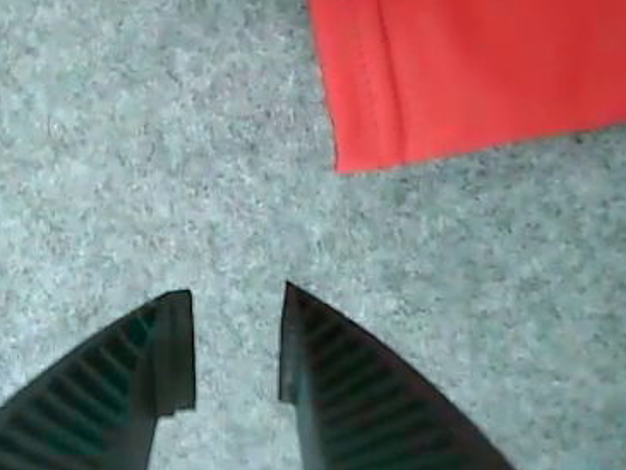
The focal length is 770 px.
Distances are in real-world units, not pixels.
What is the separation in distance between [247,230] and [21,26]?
0.261 feet

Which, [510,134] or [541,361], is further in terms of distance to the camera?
[541,361]

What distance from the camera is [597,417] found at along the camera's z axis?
9.39 inches

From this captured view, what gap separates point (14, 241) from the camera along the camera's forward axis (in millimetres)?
209

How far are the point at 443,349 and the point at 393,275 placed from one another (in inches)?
1.08

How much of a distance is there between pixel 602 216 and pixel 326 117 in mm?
79

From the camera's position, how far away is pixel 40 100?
0.638 feet

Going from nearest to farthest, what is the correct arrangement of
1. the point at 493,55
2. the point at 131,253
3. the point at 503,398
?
the point at 493,55
the point at 131,253
the point at 503,398

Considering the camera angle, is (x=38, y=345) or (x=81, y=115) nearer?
(x=81, y=115)

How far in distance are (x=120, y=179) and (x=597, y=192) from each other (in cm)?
12.6

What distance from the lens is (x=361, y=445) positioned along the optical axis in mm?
97

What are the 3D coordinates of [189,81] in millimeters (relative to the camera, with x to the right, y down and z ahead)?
(-32, -39, 195)

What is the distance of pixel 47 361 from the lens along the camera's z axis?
22.3 cm

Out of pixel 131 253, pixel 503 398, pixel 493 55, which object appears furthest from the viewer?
pixel 503 398

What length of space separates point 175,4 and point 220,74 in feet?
0.068

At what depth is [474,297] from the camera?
0.222 meters

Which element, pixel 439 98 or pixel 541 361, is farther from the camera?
pixel 541 361

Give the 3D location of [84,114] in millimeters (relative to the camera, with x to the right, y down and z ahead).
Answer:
(-60, -32, 196)

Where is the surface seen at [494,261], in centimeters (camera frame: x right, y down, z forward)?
(4.9, 0.7, 21.8)

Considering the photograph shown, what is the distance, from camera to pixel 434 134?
19.8cm

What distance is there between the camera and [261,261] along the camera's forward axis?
0.215 m

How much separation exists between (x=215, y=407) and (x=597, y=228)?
0.118 m

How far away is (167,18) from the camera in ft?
0.618
